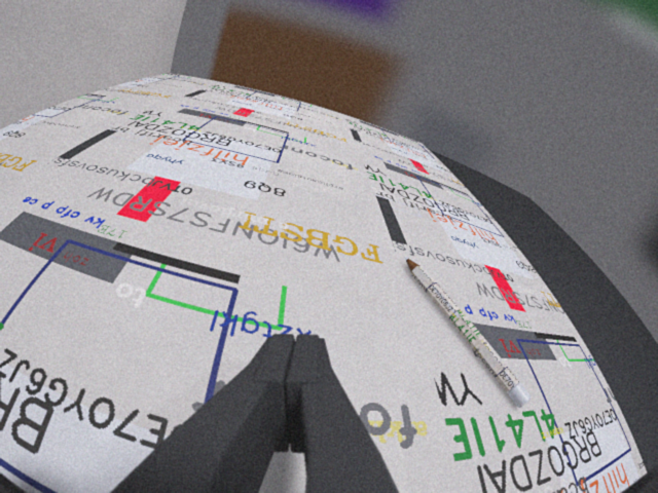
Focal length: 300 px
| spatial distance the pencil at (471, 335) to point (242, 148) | 29.1 cm |
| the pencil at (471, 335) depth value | 17.6 cm |
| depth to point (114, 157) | 22.1 cm |
